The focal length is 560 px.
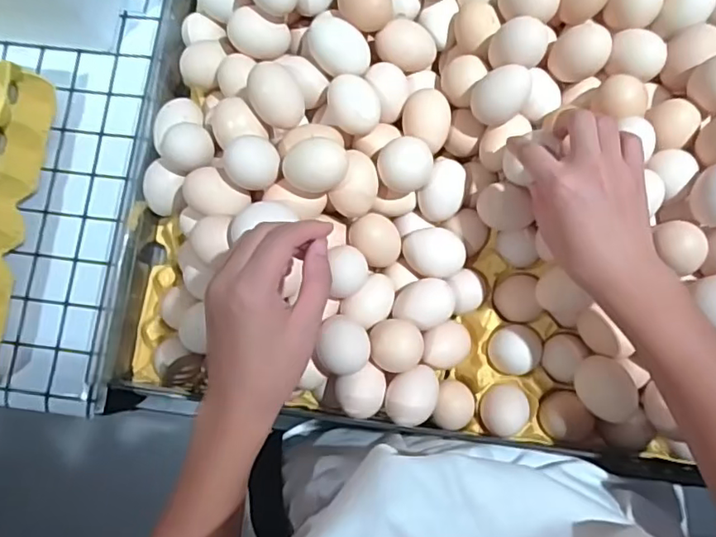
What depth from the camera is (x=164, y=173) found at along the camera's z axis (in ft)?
1.613

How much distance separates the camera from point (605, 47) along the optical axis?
448 millimetres

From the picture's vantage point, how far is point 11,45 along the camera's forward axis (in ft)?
1.845

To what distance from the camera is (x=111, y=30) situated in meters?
0.548

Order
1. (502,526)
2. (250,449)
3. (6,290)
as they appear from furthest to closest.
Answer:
(6,290) > (250,449) > (502,526)

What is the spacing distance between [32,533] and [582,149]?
1.836m

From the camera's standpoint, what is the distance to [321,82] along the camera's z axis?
0.479 m

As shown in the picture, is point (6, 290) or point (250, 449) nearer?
point (250, 449)

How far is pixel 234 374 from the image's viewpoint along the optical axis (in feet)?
1.044

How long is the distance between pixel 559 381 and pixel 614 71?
0.264 m

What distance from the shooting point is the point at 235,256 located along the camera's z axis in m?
0.332

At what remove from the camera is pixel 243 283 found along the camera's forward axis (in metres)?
0.309

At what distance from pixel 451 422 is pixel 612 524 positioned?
151 millimetres

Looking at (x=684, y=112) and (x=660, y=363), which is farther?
(x=684, y=112)

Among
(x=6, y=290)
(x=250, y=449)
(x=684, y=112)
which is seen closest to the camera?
(x=250, y=449)

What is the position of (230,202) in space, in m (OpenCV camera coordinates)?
(-0.105, -0.054, 0.457)

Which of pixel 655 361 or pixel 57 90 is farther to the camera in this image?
pixel 57 90

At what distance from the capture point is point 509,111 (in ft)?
1.522

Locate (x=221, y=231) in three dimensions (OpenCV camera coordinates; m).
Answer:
(-0.105, -0.028, 0.430)

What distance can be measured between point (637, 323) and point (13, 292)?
20.81 inches

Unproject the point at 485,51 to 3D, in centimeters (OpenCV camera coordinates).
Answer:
(10.9, -18.5, 47.6)

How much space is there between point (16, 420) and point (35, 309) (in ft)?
3.793
